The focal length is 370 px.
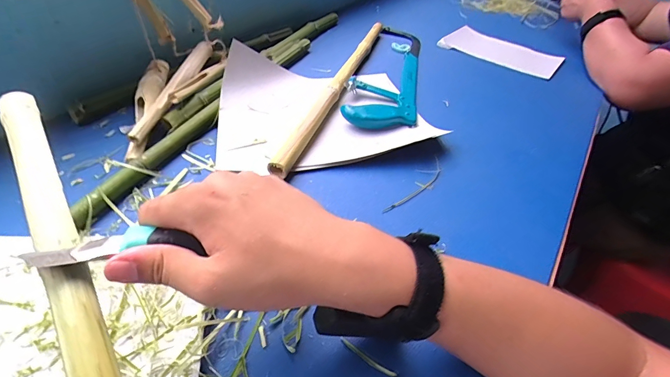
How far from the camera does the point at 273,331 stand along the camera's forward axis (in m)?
0.297

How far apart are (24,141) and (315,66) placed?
479 mm

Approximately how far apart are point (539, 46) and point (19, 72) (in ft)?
3.326

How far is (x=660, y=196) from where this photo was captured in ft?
2.547

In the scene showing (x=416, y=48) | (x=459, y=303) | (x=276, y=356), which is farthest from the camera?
(x=416, y=48)

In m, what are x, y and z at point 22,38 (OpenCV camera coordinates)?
(-0.360, -0.173, 0.420)

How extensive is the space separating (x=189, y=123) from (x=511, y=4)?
912 mm

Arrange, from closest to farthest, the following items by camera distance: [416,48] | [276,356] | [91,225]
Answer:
[276,356]
[91,225]
[416,48]

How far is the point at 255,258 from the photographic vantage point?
0.203 metres

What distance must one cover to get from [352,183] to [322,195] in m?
0.040

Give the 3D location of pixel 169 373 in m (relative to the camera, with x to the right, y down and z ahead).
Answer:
(-0.121, 0.135, 0.267)

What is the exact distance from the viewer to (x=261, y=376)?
27.1 cm

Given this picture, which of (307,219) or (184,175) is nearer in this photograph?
(307,219)

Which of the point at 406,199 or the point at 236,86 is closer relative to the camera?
the point at 406,199

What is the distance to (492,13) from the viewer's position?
3.265 feet

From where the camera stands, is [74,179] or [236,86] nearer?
[74,179]

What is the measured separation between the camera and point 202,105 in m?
0.503

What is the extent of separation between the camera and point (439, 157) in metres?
0.493

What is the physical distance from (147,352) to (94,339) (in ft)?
0.343

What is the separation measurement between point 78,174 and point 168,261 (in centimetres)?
28.6

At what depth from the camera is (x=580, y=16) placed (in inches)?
28.83

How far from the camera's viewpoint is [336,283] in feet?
0.685

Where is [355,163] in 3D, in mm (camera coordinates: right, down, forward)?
(26, -30, 450)
